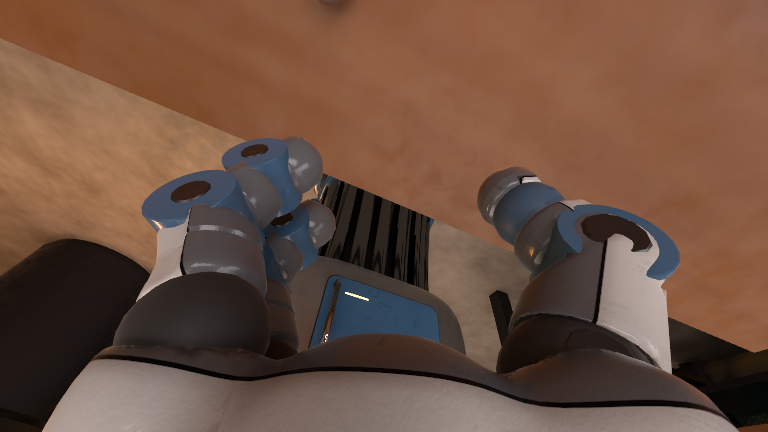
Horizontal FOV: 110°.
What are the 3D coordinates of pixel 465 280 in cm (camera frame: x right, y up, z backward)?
(50.4, -39.9, -167.6)

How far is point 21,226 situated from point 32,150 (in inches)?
30.56

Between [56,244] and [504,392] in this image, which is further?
[56,244]

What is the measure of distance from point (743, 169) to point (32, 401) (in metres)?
2.441

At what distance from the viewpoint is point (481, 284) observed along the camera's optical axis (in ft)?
5.545

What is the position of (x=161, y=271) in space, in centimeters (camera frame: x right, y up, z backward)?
(-4.5, -1.1, -5.5)

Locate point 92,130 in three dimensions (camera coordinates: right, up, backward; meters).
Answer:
(-1.278, 0.375, -1.188)

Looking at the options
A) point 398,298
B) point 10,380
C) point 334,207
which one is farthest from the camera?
point 10,380

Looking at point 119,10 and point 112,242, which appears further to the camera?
point 112,242

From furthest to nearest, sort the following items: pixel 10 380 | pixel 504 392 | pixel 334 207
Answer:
pixel 10 380 → pixel 334 207 → pixel 504 392

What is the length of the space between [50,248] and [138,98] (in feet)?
4.345

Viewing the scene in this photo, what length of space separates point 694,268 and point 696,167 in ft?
0.512

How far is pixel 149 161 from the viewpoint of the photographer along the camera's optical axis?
4.176 ft

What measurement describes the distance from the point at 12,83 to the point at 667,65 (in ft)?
6.364

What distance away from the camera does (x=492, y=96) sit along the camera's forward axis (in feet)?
0.679

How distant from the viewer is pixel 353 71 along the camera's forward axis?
0.666 ft

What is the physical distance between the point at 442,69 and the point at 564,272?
0.180 metres

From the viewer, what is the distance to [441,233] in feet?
4.696

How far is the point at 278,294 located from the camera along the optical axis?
0.286 feet

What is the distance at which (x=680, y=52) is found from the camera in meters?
0.180

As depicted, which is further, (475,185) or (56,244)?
(56,244)

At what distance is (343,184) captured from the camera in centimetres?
66.1

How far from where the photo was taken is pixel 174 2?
184 millimetres
